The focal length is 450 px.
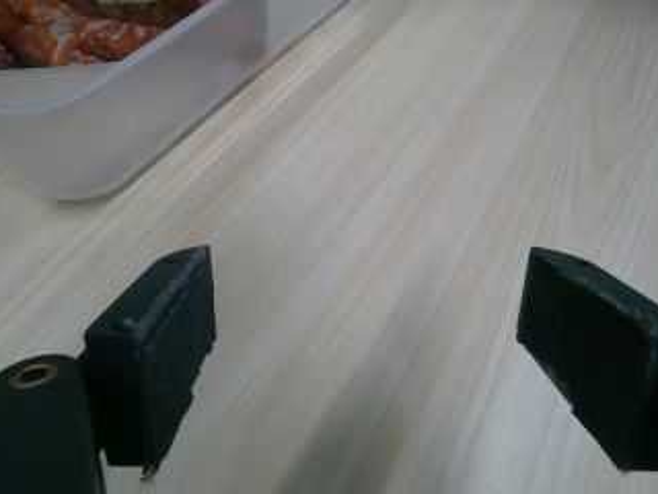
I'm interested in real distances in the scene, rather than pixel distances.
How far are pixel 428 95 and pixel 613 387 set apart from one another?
17.3 centimetres

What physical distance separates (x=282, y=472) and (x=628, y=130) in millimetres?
219

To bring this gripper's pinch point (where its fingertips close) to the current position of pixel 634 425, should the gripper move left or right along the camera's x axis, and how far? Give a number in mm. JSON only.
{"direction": "right", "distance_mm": 37}

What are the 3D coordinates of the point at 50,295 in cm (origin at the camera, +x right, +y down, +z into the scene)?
(-9.0, 1.6, 14.4)

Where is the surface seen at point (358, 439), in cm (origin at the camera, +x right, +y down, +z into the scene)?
(0.9, 5.7, 13.1)

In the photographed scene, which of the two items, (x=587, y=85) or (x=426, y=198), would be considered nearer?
(x=426, y=198)

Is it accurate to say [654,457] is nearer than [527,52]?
Yes

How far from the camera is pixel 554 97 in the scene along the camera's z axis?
22.4 cm

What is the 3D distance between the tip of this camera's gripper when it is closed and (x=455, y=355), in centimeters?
5.4

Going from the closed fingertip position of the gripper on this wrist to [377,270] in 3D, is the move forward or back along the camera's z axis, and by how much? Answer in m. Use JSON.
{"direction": "forward", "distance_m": 0.048}

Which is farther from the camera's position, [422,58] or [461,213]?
[422,58]

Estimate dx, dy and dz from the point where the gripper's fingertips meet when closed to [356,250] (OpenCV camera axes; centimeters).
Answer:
(0.1, -0.6, 5.1)

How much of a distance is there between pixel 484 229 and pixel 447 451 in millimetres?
85

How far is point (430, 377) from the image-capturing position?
142mm

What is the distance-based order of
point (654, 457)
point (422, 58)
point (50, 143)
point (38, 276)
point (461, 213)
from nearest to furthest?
point (654, 457)
point (50, 143)
point (38, 276)
point (461, 213)
point (422, 58)

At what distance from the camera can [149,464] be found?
2.66 inches

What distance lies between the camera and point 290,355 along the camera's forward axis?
0.466 ft

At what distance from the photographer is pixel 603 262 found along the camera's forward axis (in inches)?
6.80

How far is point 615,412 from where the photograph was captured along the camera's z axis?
7.0 centimetres

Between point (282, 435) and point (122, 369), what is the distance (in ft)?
0.250

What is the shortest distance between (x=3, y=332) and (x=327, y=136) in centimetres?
13.7

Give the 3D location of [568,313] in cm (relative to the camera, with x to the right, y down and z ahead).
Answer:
(4.4, 1.2, 8.1)

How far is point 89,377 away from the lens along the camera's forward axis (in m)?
0.065

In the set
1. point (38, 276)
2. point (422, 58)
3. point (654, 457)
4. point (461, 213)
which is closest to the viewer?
point (654, 457)

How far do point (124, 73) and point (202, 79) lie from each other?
0.136 ft

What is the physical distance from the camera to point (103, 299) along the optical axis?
0.145 m

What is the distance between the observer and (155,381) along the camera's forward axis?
68mm
